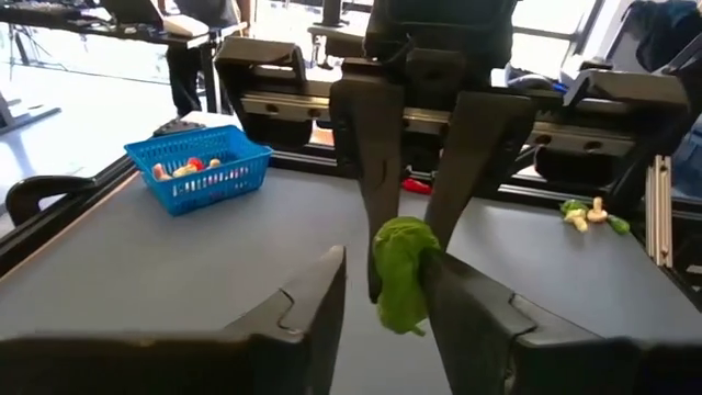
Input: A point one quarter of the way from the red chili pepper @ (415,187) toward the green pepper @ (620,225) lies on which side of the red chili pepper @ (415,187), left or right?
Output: right
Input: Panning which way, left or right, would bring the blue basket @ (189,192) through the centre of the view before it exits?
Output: left
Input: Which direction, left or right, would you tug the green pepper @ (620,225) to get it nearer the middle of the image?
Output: left
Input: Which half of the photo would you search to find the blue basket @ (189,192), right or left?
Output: left
